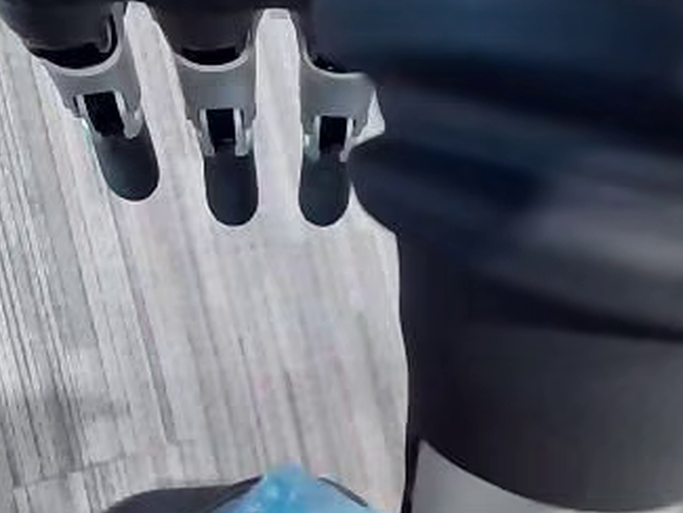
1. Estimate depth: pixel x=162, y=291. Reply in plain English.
The camera is separated from pixel x=162, y=291 by 0.609 meters.
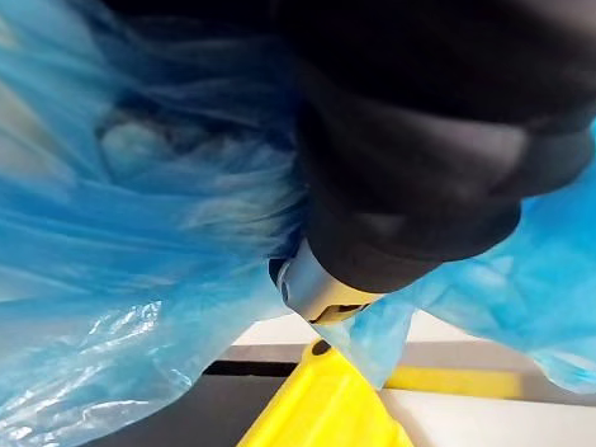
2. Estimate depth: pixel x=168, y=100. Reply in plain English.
The camera is separated from pixel x=168, y=100 by 0.100 meters.
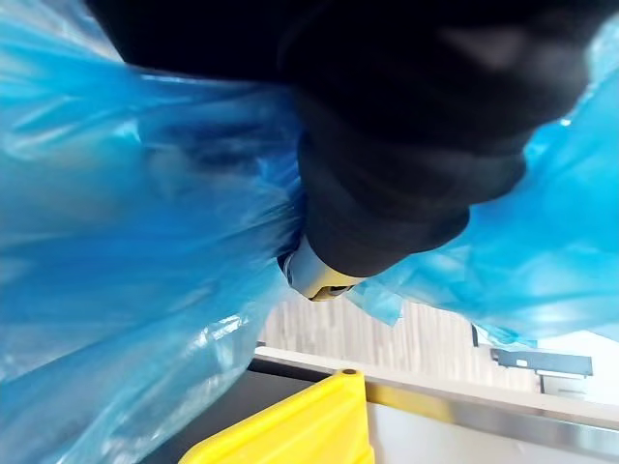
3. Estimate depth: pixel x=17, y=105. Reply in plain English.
The camera is separated from pixel x=17, y=105 by 0.079 meters.
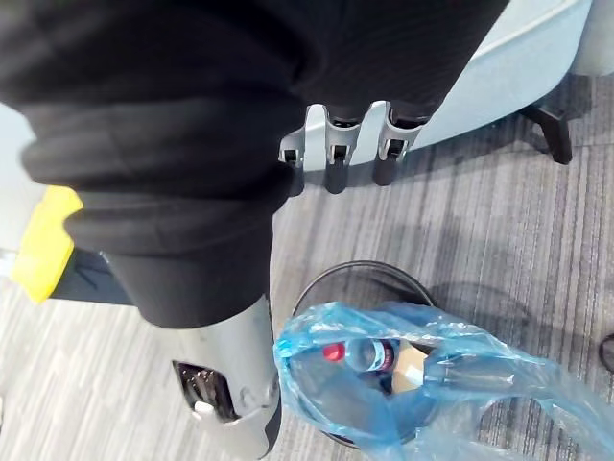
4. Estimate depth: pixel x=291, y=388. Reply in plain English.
The camera is separated from pixel x=291, y=388 by 0.408 meters.
